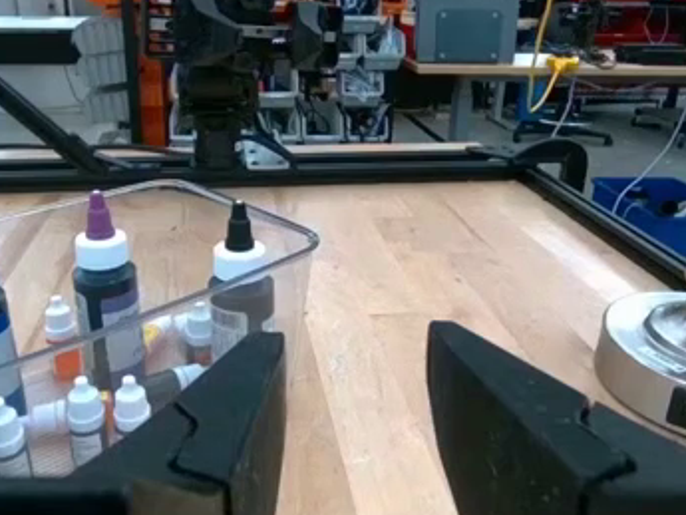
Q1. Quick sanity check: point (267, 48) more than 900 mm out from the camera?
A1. Nope

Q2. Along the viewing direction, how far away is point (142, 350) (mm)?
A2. Roughly 284 mm from the viewpoint.

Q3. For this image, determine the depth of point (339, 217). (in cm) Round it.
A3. Close to 66 cm.

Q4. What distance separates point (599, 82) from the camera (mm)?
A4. Around 2429 mm.

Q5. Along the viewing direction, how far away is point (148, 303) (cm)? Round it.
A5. Somewhere near 46 cm.

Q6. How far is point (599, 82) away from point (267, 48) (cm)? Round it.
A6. That's roughly 215 cm.

